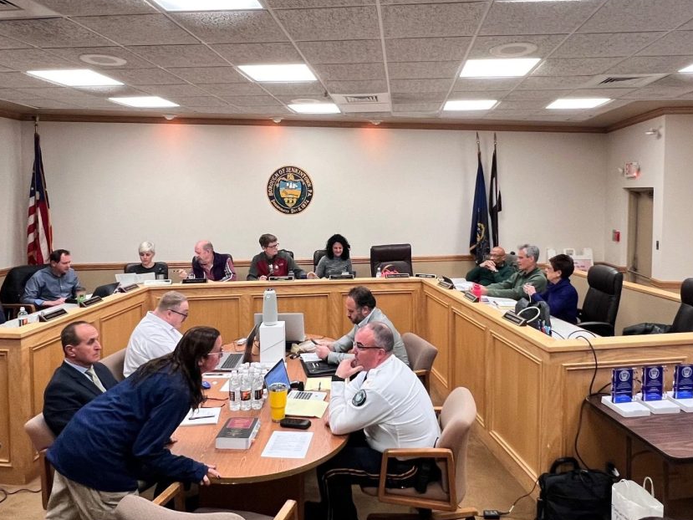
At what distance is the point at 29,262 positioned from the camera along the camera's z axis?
723 cm

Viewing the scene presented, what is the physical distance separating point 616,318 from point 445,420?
10.9 feet

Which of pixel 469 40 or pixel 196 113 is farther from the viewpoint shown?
pixel 196 113

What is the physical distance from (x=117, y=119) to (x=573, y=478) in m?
6.99

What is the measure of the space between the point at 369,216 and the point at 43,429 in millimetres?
6179

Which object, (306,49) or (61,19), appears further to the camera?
(306,49)

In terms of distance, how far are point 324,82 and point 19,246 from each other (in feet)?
16.8

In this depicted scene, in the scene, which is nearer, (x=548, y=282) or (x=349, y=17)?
(x=349, y=17)

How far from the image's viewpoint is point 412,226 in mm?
8416

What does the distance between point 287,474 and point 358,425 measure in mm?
440

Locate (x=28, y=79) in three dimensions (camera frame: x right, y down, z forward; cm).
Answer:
(-285, -162, 482)

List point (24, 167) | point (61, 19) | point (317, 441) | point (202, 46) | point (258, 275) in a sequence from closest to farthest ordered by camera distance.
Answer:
point (317, 441), point (61, 19), point (202, 46), point (258, 275), point (24, 167)

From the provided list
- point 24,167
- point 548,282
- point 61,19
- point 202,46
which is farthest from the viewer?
point 24,167

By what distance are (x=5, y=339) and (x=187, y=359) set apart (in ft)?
5.90

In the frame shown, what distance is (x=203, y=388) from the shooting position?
3211 millimetres

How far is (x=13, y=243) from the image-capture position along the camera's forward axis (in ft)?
24.0

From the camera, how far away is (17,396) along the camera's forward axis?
11.3ft

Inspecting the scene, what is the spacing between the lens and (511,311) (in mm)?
3875

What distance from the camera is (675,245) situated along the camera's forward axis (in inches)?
283

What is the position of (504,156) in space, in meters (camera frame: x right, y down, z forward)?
(2.39, -1.57, 8.53)

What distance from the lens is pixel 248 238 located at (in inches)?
315

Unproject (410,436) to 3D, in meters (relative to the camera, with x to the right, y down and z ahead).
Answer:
(0.31, 0.85, 2.67)

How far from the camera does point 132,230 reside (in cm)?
772
